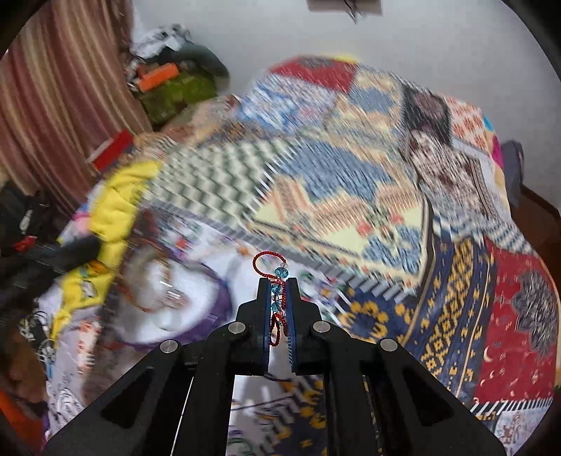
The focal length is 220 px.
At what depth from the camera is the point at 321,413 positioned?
11.3cm

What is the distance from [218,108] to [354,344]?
102.3cm

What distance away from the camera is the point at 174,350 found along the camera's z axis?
2.40 inches

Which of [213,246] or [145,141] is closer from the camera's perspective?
[213,246]

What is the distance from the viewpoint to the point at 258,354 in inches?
2.61

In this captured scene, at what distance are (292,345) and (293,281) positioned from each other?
40 millimetres

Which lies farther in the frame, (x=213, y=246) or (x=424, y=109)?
(x=424, y=109)

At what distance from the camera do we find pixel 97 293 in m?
0.33

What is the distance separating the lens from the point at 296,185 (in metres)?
0.22

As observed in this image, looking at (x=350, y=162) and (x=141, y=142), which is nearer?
(x=350, y=162)

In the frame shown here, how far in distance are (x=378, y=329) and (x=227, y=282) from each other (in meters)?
0.14

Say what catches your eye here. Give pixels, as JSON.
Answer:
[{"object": "red cord bracelet", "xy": [277, 298]}]

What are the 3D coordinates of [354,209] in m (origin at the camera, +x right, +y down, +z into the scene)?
(0.073, -0.020, 0.186)

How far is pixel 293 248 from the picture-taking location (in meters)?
0.19

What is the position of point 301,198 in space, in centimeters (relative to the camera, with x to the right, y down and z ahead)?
(2.7, -3.3, 20.6)

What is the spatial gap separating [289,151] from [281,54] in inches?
51.25

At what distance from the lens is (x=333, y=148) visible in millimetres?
262

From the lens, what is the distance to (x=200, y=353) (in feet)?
0.21
